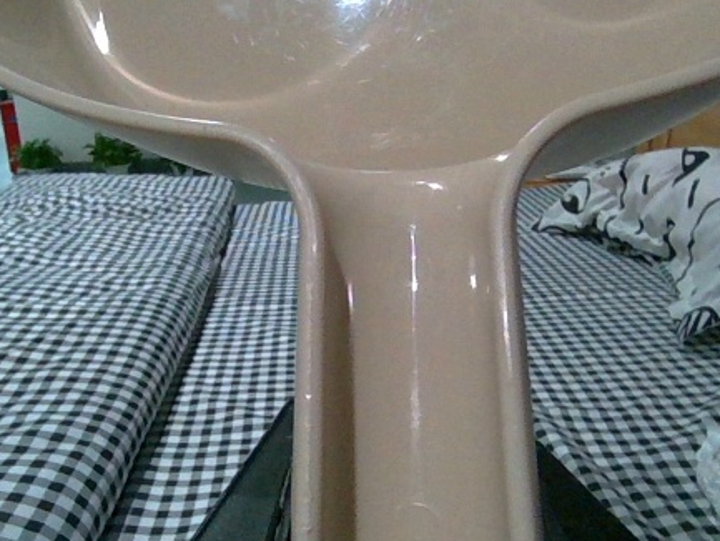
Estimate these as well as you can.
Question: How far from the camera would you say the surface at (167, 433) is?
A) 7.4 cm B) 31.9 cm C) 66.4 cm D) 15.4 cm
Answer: C) 66.4 cm

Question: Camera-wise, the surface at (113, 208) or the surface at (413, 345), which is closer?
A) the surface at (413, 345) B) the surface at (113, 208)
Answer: A) the surface at (413, 345)

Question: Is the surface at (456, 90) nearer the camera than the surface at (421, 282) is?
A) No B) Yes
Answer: A) No

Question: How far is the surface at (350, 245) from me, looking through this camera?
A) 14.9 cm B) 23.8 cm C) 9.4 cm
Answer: C) 9.4 cm

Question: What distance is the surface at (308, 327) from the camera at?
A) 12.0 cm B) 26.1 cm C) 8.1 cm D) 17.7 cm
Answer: C) 8.1 cm

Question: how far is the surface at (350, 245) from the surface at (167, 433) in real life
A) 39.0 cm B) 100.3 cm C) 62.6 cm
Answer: C) 62.6 cm

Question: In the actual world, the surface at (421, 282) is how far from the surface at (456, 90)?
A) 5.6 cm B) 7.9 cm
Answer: B) 7.9 cm

